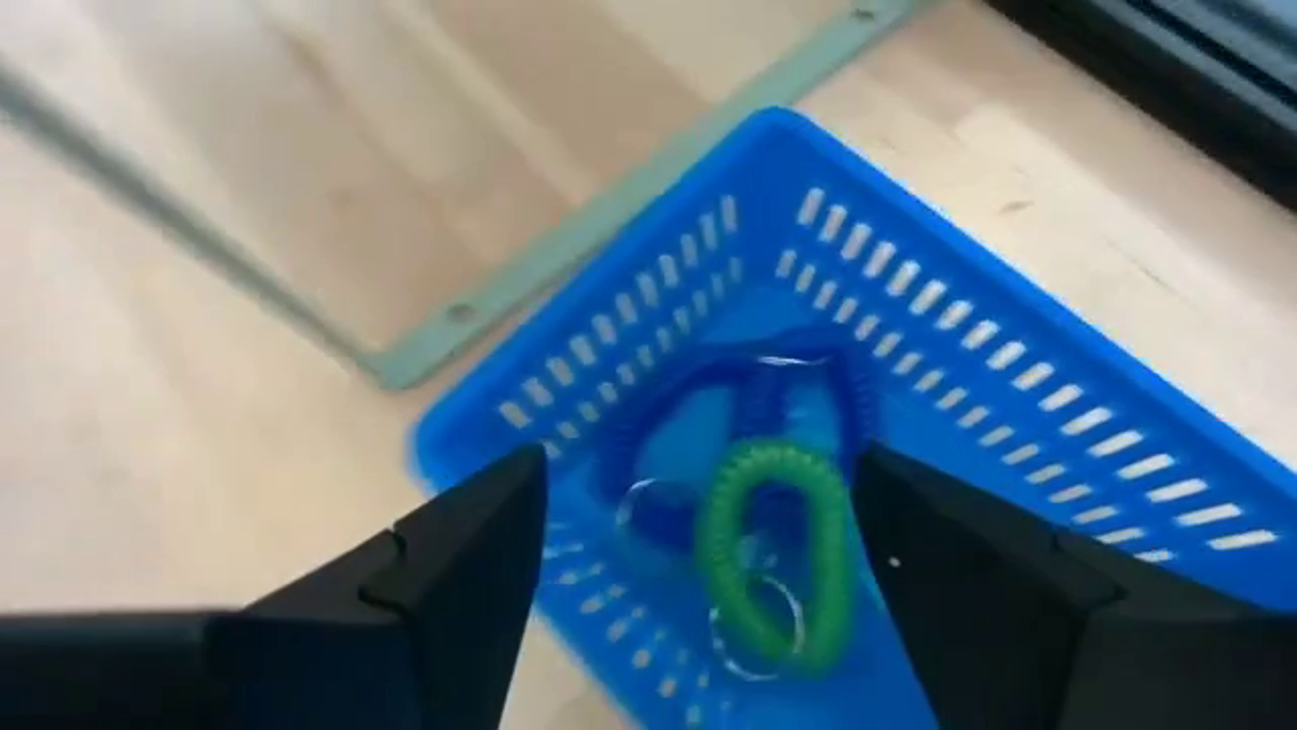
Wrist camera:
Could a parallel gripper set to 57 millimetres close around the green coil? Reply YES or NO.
YES
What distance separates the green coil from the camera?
Roughly 152 millimetres
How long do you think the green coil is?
Roughly 54 millimetres
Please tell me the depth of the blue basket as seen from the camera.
Roughly 176 millimetres
